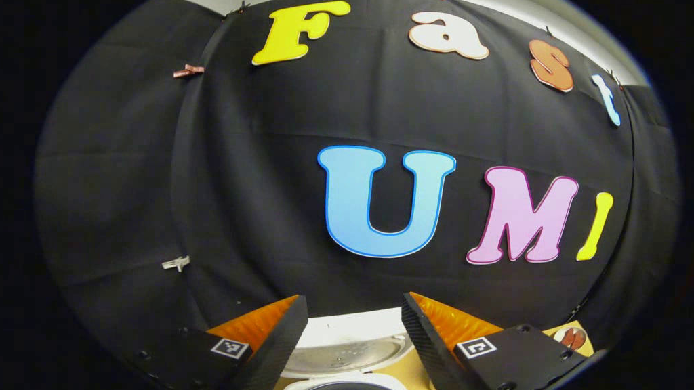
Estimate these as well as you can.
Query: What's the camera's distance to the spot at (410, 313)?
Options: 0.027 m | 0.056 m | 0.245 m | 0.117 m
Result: 0.117 m
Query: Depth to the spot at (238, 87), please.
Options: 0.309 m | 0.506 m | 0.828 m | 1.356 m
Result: 0.506 m
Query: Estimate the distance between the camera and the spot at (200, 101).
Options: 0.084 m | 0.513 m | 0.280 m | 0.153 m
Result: 0.513 m
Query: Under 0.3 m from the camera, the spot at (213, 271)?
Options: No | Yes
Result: No
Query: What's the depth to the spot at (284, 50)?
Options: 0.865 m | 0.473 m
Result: 0.473 m
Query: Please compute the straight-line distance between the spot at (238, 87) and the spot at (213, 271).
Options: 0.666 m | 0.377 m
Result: 0.666 m
